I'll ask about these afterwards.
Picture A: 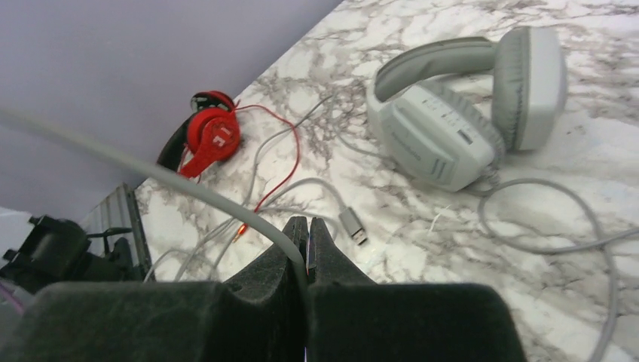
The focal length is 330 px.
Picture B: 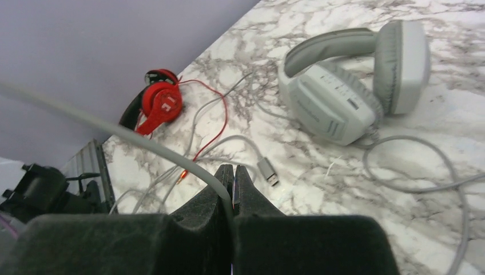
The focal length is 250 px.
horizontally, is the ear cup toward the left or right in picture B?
Right

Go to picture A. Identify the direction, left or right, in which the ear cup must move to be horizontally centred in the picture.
Left

